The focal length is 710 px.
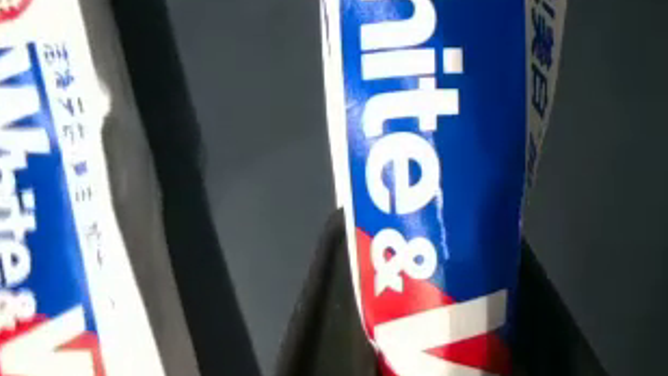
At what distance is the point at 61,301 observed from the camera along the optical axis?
15.1cm

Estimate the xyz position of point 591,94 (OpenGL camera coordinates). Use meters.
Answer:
(0.090, 0.033, -0.245)

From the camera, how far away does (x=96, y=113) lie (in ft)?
0.540

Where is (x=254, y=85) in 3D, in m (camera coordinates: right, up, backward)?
(-0.026, 0.034, -0.243)

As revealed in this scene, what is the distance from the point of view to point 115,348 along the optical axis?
149 millimetres

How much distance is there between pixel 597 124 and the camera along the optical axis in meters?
0.241

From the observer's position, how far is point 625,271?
22.2 cm

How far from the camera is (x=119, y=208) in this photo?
161 millimetres

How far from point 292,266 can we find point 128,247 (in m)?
0.069

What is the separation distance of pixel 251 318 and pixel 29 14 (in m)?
0.100

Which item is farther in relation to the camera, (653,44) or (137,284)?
(653,44)

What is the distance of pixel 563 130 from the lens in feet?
0.783

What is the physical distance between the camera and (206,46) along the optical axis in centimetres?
24.8

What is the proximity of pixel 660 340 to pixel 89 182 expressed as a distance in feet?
0.568

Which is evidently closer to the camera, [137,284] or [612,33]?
[137,284]

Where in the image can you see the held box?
[426, 81]
